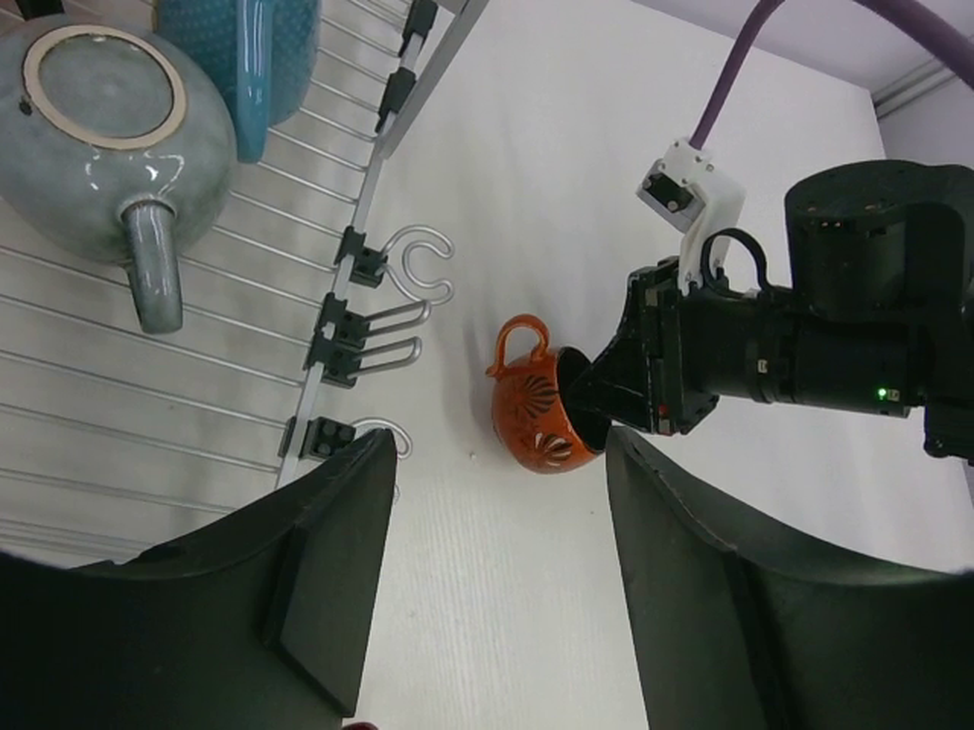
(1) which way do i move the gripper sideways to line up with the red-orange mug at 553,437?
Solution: Right
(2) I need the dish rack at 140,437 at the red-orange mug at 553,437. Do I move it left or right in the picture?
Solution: Right
